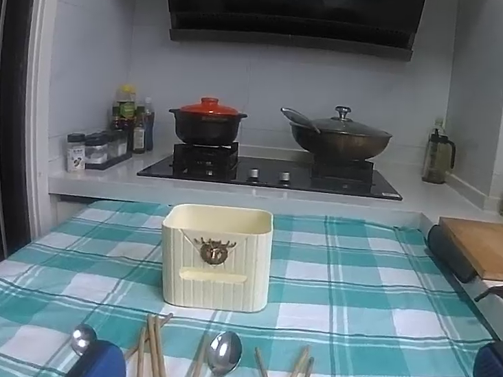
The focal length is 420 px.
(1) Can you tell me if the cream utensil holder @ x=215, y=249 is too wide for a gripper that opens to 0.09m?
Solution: Yes.
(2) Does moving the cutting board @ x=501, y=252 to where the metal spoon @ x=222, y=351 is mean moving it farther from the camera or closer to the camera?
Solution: Closer.
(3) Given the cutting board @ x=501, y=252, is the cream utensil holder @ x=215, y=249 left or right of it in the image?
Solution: Left.
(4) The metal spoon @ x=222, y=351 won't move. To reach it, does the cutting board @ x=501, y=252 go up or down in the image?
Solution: Down.
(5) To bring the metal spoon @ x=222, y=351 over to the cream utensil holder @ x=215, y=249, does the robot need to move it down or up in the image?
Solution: Up.
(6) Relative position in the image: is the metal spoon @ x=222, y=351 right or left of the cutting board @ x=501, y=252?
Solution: Left.
